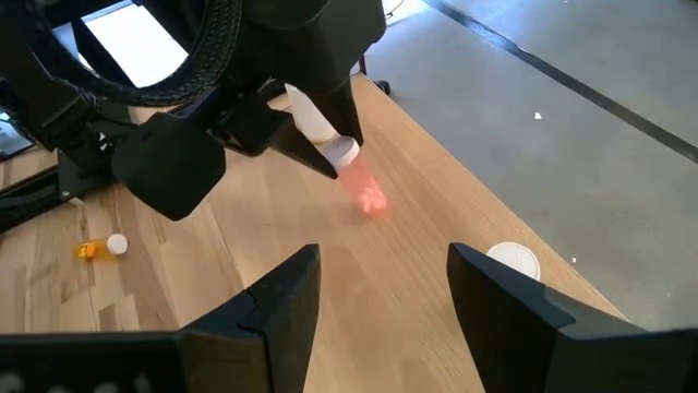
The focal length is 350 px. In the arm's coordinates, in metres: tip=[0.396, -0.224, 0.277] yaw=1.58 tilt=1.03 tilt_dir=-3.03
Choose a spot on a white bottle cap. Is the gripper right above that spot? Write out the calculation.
White bottle cap: pixel (509, 252)
Going straight down, the gripper lands at: (408, 361)
Gap right in the picture ≈ 0.057 m
Gap up in the picture ≈ 0.036 m
Picture right, in the arm's axes = (cos(yaw), sin(yaw)) = (cos(1.58), sin(1.58)) = (-0.009, 1.000)
Picture up, in the arm's axes = (-sin(yaw), cos(yaw)) = (-1.000, -0.009)
Move = gap right × picture right + gap up × picture up = 0.057 × (-0.009, 1.000) + 0.036 × (-1.000, -0.009) = (-0.037, 0.057) m
Goal = tip + move = (0.396, -0.224) + (-0.037, 0.057) = (0.359, -0.167) m
Distance to move = √((-0.037)² + 0.057²) = 0.068 m
Lined up (within 0.02 m)? 0.068 ≥ 0.02, so no
